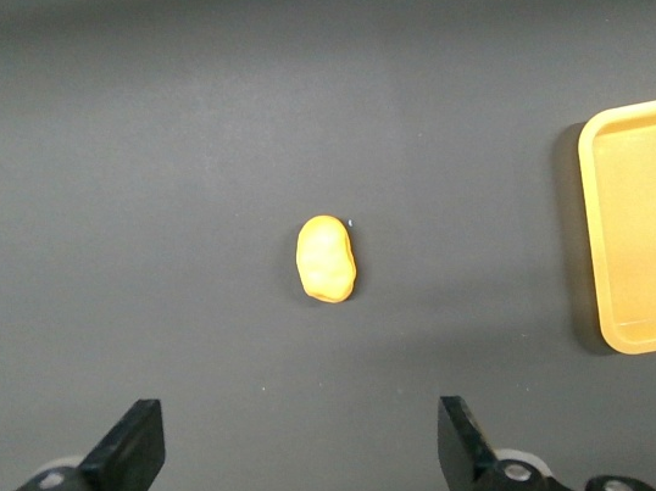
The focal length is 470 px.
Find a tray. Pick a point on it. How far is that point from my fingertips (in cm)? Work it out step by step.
Where the fingertips would meet: pixel (302, 428), depth ≈ 16.4 cm
Tray: pixel (649, 154), depth ≈ 50.5 cm
Ahead = object depth − fingertip depth = 50.5 − 16.4 = 34.1 cm
Right of the fingertips ≈ 35.2 cm
Down from the fingertips ≈ -16.6 cm
Distance = √(ahead² + right² + down²) = √(34.1² + 35.2² + (-16.6)²) = 51.7 cm
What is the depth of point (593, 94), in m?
0.50
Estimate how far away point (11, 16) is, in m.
0.51
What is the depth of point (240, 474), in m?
0.56
